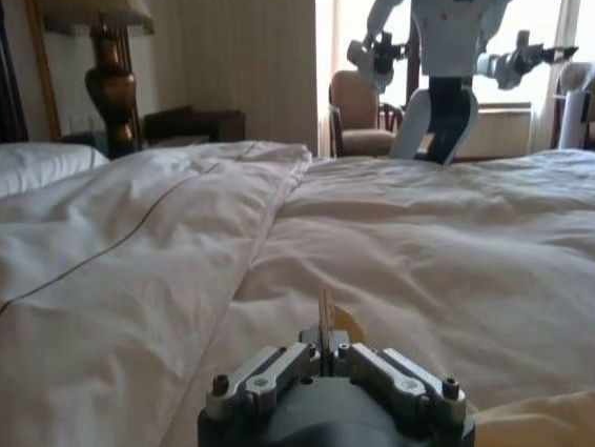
> For this image, determine the depth of point x=305, y=19. (in cm) Round it.
283
> Does point x=147, y=345 lie farther from the camera than point x=321, y=118? Answer yes or no.
No
> Next: depth of point x=452, y=219 minus depth of point x=138, y=275. (in cm) Round it.
29
> Find out if point x=522, y=410 is farther than 10 cm from the camera
Answer yes or no.
Yes
> What's the depth to point x=126, y=223? (in cm) Round it.
54
